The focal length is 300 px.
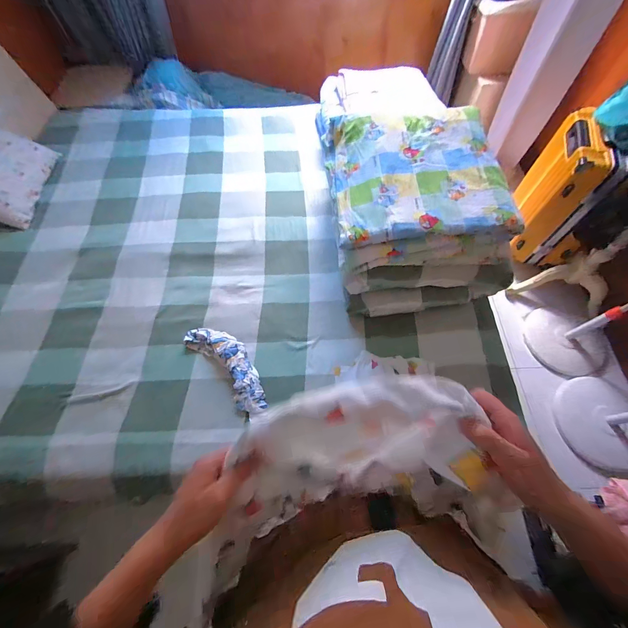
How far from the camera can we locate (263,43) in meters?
1.781

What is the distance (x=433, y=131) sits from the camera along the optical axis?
0.994 metres

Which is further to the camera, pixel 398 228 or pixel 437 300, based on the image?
pixel 437 300

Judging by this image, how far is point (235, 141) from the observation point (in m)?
1.497

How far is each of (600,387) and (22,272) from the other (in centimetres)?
248.3

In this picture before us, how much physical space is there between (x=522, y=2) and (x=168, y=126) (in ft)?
6.092

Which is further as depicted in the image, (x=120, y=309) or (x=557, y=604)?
(x=120, y=309)

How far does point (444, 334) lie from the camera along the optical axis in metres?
0.994

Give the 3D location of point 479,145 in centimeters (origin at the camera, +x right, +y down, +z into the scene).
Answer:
(52.4, -53.2, 95.4)

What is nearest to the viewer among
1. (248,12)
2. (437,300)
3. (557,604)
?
(557,604)

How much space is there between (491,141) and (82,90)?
2330 mm

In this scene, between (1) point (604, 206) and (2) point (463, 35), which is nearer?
(1) point (604, 206)

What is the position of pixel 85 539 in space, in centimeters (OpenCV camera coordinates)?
(-66.6, 65.8, 87.8)

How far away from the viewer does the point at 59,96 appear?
1.465 m

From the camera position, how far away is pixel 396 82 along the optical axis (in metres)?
1.350

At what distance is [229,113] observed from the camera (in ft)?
5.232

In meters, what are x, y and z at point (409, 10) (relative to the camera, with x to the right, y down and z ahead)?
(0.573, -1.813, 1.803)

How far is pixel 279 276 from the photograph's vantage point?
1.175 metres

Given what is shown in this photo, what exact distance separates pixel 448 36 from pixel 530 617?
2495mm

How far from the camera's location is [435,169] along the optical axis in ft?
3.045

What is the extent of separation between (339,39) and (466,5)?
0.693 meters

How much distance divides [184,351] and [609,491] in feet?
5.145

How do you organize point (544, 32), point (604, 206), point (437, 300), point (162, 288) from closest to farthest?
point (437, 300) < point (162, 288) < point (604, 206) < point (544, 32)
